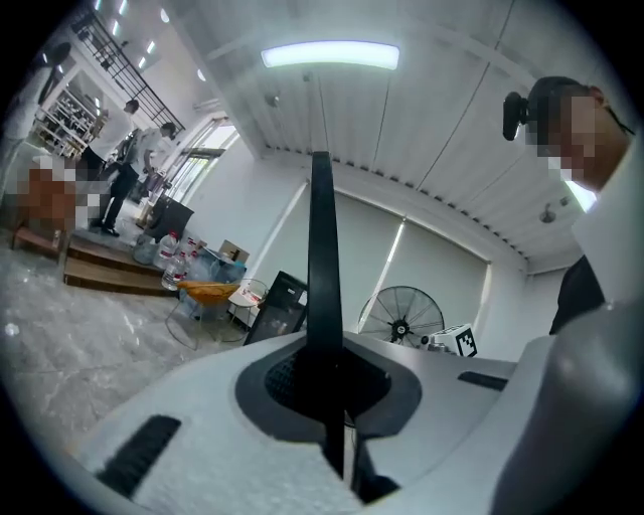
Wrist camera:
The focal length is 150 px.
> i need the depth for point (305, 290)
116cm.
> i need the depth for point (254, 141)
222cm.
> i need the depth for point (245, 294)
209cm.
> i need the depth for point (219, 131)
376cm.
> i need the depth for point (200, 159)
349cm.
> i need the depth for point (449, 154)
117cm.
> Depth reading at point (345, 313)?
198cm.
